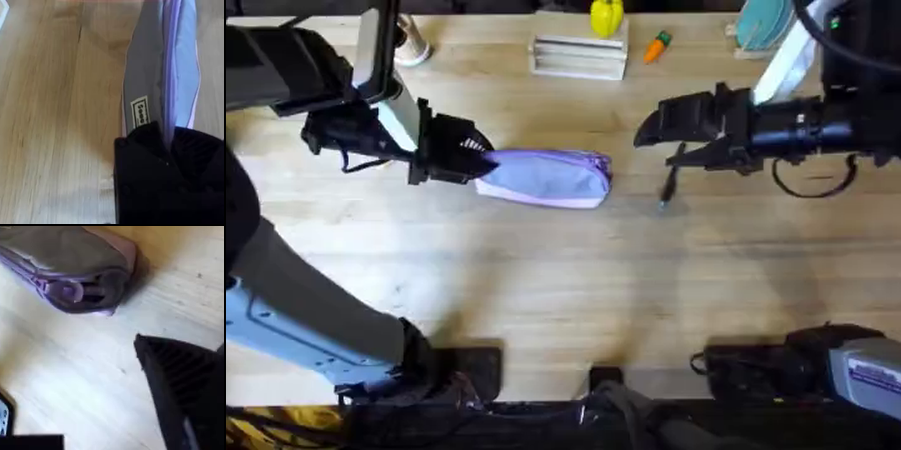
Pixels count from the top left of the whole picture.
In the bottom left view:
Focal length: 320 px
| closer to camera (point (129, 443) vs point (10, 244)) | point (10, 244) |
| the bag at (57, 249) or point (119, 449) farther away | point (119, 449) |
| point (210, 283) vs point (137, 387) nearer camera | point (210, 283) |
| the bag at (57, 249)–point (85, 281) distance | 0.047 metres |
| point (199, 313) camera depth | 0.288 metres |
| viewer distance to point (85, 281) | 0.273 metres |
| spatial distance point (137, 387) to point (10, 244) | 0.195 metres |
